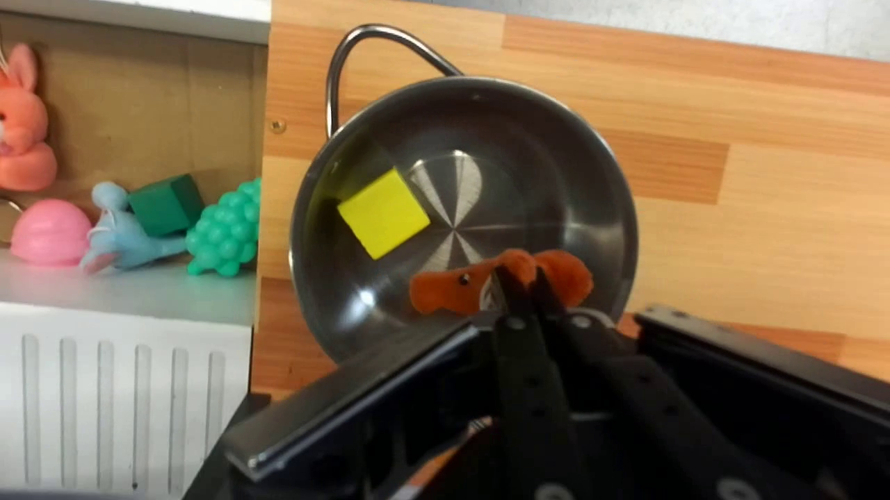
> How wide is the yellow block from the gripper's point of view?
About 0.03 metres, judging by the image.
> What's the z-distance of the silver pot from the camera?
Around 0.23 metres.
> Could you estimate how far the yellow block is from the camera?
That's 0.22 metres.
